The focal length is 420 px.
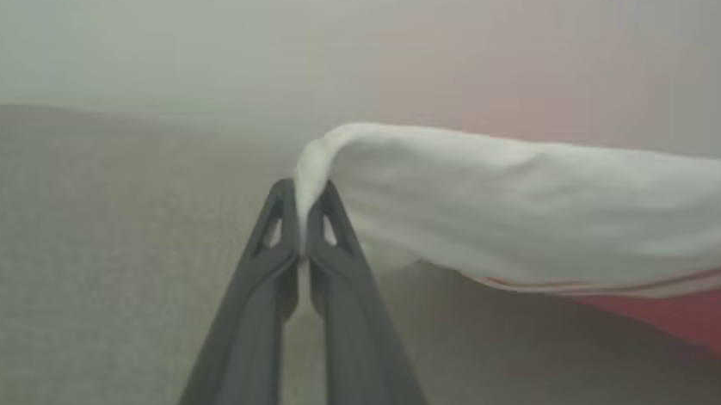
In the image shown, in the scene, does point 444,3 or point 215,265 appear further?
point 444,3

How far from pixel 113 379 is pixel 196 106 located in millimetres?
349

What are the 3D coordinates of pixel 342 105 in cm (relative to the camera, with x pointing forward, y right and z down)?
(46.1, -2.1, -10.8)

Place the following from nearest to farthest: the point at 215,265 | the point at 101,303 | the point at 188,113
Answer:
the point at 101,303
the point at 215,265
the point at 188,113

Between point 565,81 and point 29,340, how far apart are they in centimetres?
48.4

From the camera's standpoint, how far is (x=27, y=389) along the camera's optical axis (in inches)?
6.88

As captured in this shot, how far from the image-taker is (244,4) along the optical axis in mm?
403

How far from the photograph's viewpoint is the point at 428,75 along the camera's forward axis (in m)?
0.439

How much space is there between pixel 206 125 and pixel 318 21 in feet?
0.611

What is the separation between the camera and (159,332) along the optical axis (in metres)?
0.214

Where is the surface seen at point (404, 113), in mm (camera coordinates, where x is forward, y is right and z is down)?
(465, 48, -99)

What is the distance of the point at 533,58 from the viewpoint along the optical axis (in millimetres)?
428

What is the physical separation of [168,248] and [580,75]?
1.373 ft

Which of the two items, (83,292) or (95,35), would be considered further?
(95,35)

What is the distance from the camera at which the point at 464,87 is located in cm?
44.6

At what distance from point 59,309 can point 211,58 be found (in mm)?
311

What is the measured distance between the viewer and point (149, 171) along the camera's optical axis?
32.7cm

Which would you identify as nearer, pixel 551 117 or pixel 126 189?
pixel 126 189

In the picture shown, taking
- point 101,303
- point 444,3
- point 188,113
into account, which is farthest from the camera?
point 188,113

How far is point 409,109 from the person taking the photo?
1.516 feet

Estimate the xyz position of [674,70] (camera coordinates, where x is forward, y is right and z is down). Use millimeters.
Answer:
(430, 315, -133)

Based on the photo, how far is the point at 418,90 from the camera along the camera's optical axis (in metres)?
0.450

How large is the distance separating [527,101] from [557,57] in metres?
0.051
